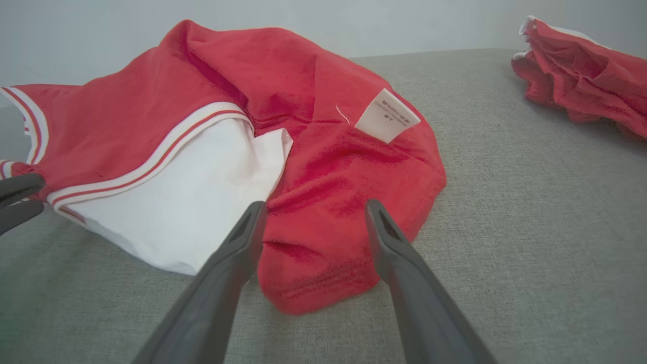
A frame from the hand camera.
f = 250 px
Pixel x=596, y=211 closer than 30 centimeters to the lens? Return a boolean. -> true
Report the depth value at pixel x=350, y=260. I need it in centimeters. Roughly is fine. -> It's about 13 centimeters away.
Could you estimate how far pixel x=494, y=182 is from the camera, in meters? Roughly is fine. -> Its depth is about 0.17 meters.
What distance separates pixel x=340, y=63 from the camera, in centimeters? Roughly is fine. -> Looks like 17 centimeters.
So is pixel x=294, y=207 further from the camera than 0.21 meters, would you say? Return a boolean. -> false
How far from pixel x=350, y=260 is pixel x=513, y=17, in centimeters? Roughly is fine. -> Best guess: 63 centimeters.
